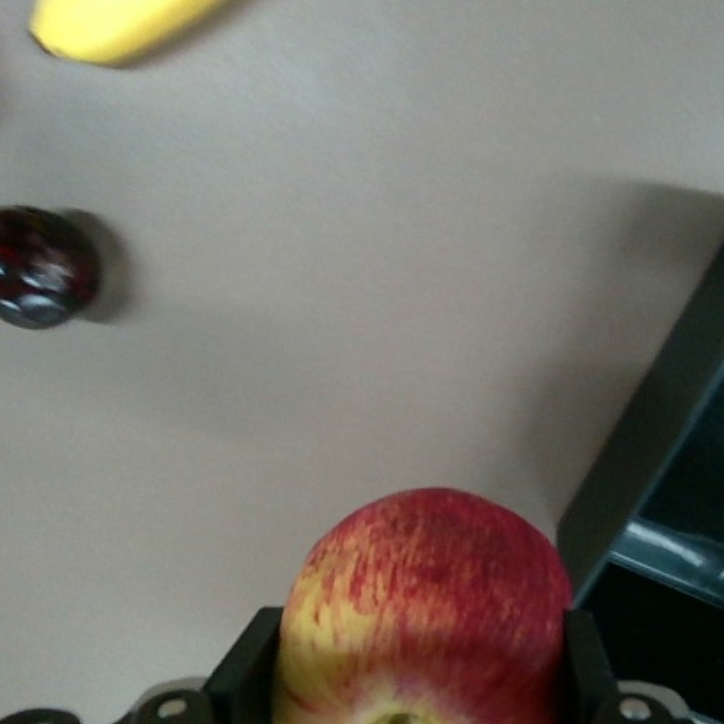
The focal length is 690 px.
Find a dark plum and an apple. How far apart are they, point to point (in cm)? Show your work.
Dark plum: pixel (30, 266), depth ≈ 33.0 cm
Apple: pixel (425, 629), depth ≈ 12.5 cm
Gap across the image ≈ 23.0 cm
Depth gap = 33.0 − 12.5 = 20.5 cm
Total distance = √(gap across the image² + depth gap²) = √(23.0² + 20.5²) = 30.8 cm
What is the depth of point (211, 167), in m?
0.355
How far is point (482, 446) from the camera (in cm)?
40.4
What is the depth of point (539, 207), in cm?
35.3
